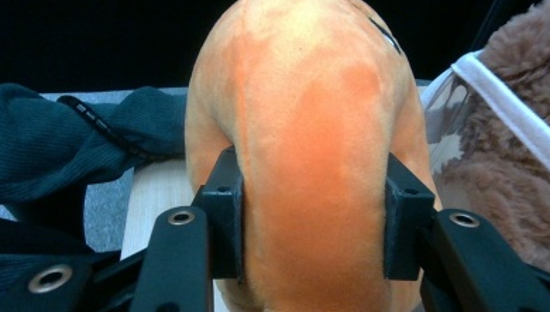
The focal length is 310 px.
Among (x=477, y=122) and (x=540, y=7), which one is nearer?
(x=540, y=7)

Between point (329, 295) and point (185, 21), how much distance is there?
1229mm

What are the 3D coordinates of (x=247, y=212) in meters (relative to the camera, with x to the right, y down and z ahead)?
(-0.007, 0.015, 0.083)

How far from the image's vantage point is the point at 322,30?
8.1cm

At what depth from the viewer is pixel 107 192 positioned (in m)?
1.082

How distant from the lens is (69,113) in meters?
0.308

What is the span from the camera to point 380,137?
0.261 feet

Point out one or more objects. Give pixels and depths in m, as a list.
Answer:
- dark sleeve (52, 148): 0.295 m
- orange plush toy (313, 161): 0.077 m

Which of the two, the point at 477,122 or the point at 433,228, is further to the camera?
the point at 477,122

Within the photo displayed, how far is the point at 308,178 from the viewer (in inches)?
3.05

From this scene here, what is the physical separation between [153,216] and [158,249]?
282 mm

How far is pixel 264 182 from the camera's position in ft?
0.262

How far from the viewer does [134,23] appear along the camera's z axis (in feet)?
3.590

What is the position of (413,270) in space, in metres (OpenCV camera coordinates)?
(0.036, 0.030, 0.079)

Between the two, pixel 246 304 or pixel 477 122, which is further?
pixel 477 122

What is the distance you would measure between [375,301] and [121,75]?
1.372 m

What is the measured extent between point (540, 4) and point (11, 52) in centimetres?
143.0

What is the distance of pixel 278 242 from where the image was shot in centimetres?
8.1
